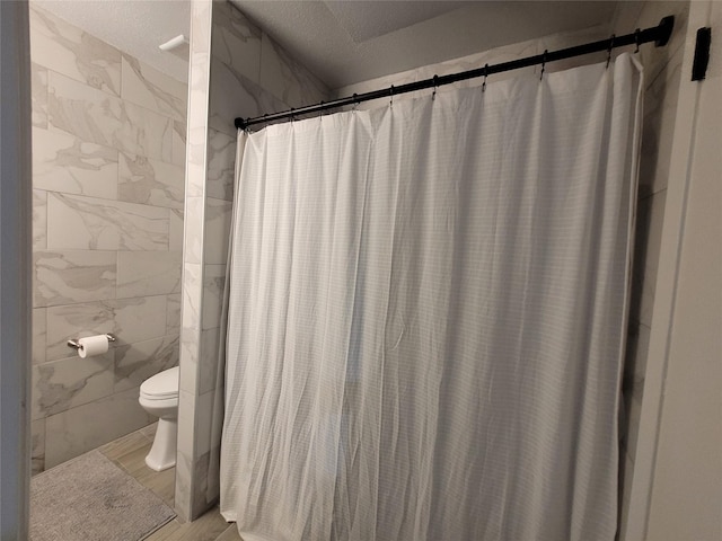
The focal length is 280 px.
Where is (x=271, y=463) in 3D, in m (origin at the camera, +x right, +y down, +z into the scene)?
(-0.37, 0.79, 1.15)

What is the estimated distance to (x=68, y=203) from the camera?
4.94 feet

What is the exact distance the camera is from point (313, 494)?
1.06 m

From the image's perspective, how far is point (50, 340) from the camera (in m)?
1.49

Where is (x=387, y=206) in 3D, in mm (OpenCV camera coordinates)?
(89, -215, 950)

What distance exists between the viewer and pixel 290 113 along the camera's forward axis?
45.4 inches

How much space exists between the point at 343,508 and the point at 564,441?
2.56 feet

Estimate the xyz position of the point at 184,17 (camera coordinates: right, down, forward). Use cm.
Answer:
(-85, -123, 136)

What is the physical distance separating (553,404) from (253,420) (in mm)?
1104

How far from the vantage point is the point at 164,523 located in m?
1.27

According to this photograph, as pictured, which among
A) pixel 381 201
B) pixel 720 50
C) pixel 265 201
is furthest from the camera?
pixel 265 201

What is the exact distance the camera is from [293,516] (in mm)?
1107

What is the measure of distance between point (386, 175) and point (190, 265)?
94cm

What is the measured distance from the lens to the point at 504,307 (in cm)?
81

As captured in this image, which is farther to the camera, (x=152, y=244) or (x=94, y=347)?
(x=152, y=244)

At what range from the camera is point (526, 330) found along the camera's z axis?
79 cm

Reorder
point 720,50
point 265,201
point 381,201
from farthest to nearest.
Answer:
point 265,201 > point 381,201 > point 720,50

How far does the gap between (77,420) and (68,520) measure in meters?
0.54

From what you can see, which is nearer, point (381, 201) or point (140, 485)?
point (381, 201)

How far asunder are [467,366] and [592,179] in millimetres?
594

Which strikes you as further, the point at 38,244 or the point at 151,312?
the point at 151,312

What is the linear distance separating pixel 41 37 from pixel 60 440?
2.08m

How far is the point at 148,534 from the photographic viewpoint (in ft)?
4.01
